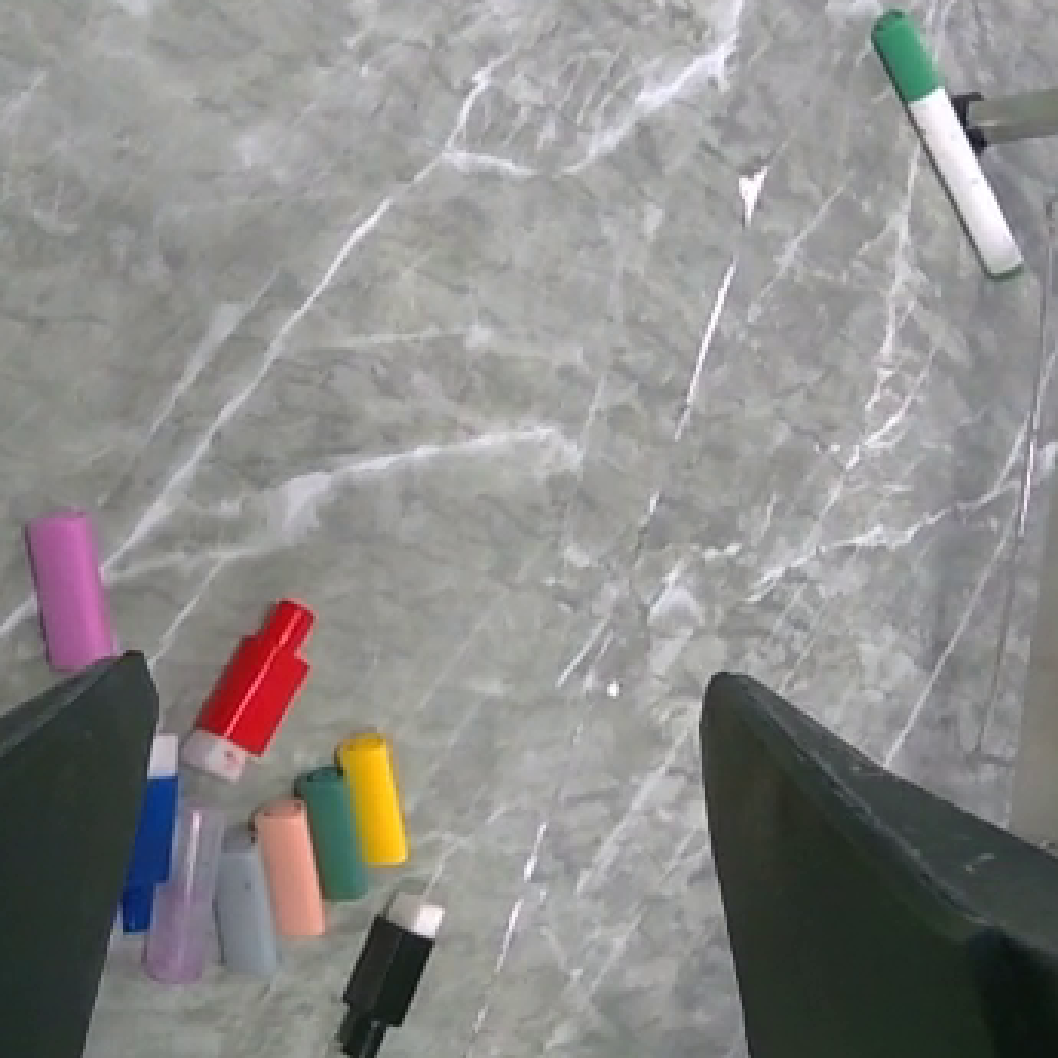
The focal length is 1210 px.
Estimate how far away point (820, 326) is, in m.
0.403
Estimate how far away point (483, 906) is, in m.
0.325
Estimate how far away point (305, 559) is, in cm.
27.9
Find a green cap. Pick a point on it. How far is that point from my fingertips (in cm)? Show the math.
Where the fingertips would meet: pixel (426, 693), depth: about 14.9 cm
Green cap: pixel (897, 38), depth: about 40.6 cm
Forward = object depth - fingertip depth = 40.6 - 14.9 = 25.7 cm
Right of the fingertips: about 15.0 cm
Down from the fingertips: about -19.2 cm
Distance = sqrt(forward^2 + right^2 + down^2) = sqrt(25.7^2 + 15.0^2 + (-19.2)^2) = 35.4 cm
